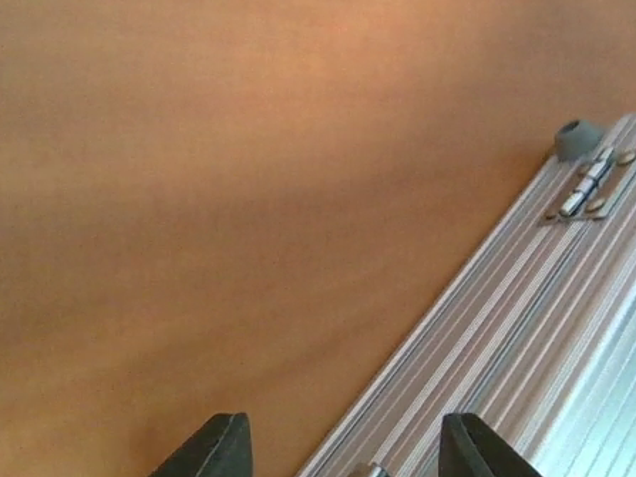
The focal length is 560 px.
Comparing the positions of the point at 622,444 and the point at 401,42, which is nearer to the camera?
the point at 622,444

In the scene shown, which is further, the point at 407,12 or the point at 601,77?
the point at 601,77

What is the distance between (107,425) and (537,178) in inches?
5.73

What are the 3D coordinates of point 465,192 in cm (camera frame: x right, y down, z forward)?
(4.5, -1.4, 16.8)

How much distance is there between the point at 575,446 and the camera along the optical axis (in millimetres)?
113

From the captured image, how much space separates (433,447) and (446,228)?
6.6 cm

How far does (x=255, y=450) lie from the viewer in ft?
0.424

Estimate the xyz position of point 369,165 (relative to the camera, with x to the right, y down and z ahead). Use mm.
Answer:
(14, -20, 152)

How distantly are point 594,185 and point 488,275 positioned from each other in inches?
1.63

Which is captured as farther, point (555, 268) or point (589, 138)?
point (589, 138)

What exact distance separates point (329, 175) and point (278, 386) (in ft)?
0.180

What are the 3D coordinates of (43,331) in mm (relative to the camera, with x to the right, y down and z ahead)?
(-54, 18, 112)

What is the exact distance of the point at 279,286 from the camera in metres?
0.136

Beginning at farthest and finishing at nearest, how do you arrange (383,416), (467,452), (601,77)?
(601,77), (383,416), (467,452)

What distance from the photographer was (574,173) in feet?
0.565

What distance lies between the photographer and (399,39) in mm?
162

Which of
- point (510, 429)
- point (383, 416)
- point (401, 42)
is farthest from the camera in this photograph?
point (401, 42)

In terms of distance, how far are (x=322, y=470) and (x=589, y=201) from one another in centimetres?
10.4

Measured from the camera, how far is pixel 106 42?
123 mm

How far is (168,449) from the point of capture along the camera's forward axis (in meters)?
0.120

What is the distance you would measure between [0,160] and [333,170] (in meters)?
0.075

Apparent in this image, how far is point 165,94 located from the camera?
12.8 cm

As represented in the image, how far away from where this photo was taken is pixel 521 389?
0.119 metres
